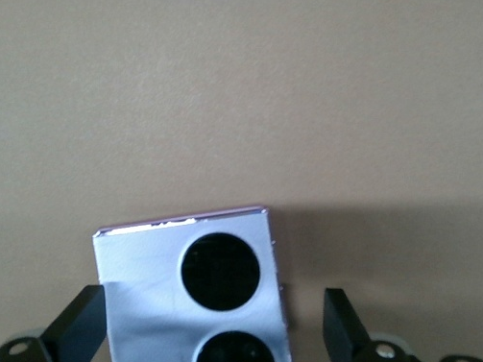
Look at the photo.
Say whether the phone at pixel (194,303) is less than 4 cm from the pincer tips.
Yes

